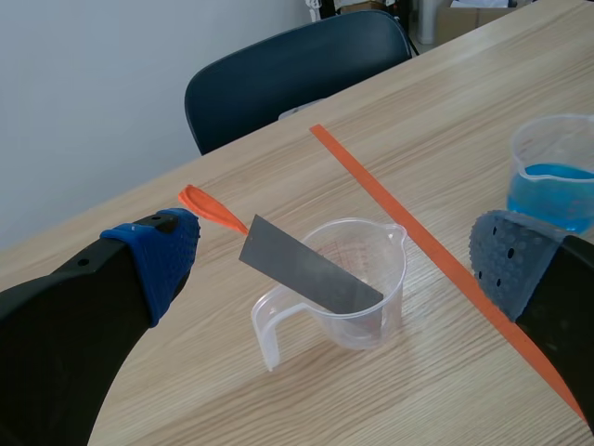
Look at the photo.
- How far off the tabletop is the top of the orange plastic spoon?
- about 16.1 cm
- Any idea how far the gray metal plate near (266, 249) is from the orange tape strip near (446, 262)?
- about 19.0 cm
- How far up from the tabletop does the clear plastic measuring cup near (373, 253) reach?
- about 8.6 cm
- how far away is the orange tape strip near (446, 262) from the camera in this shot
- about 36.2 cm
